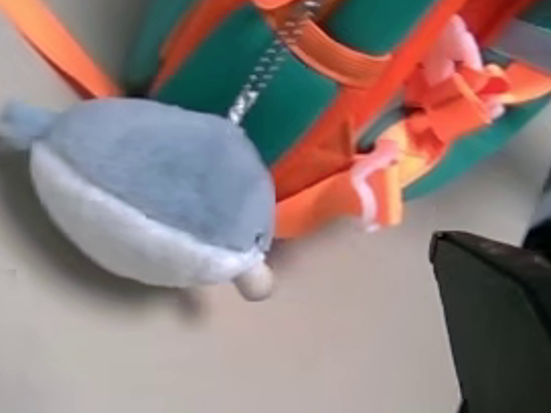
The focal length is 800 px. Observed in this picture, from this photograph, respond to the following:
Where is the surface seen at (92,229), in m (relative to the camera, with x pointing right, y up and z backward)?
(-0.060, -0.008, -0.256)

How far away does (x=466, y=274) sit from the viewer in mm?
122

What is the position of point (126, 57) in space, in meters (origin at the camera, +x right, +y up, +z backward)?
(-0.074, 0.074, -0.395)

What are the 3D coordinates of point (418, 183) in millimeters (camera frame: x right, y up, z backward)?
(59, 9, -354)

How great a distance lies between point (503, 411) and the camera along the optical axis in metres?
0.108

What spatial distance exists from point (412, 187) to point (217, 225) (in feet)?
0.410

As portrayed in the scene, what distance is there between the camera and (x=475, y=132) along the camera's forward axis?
0.355m

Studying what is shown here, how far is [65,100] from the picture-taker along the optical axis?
1.136 feet

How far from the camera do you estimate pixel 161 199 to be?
0.841ft

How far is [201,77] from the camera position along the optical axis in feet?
1.015

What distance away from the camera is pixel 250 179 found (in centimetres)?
26.8

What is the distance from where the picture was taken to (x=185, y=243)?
10.04 inches

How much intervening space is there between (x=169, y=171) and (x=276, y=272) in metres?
0.119

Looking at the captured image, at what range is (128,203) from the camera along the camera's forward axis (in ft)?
0.834
